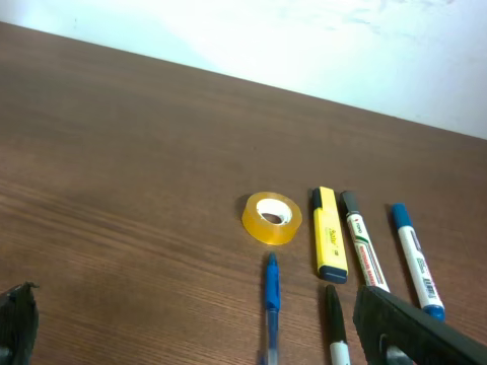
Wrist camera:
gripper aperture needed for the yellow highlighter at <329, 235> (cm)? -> 2.8 centimeters.
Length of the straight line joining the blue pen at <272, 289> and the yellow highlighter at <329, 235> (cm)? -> 8.9 centimeters.
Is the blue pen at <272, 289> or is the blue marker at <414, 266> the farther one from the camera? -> The blue marker.
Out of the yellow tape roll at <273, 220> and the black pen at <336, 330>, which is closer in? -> The black pen.
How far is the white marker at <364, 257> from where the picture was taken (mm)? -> 302 millimeters.
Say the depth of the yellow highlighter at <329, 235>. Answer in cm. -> 31.3 centimeters.
